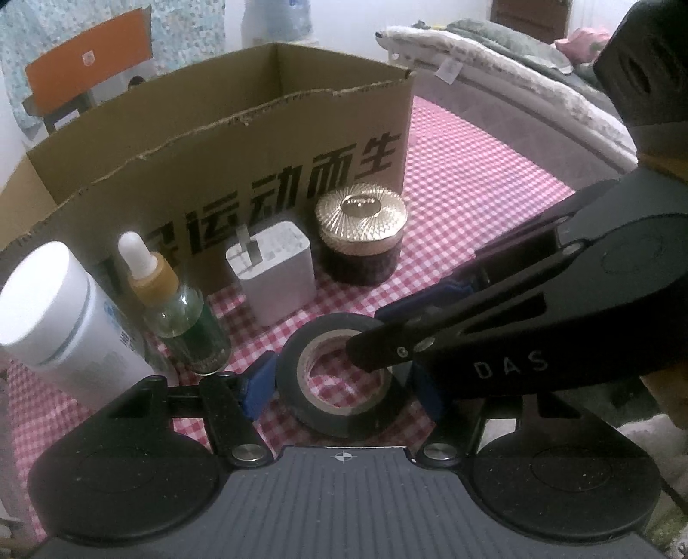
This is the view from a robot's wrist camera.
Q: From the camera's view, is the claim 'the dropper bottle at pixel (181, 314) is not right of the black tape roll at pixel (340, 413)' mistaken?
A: No.
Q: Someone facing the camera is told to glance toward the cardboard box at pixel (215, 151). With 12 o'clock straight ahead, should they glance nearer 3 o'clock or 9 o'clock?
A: 3 o'clock.
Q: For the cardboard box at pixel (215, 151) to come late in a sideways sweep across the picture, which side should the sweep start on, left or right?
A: Right.
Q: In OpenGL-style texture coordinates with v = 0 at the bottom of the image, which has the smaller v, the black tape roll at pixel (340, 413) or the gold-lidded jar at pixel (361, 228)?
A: The black tape roll.
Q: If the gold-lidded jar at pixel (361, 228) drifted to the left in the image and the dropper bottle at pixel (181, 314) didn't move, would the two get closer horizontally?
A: Yes.
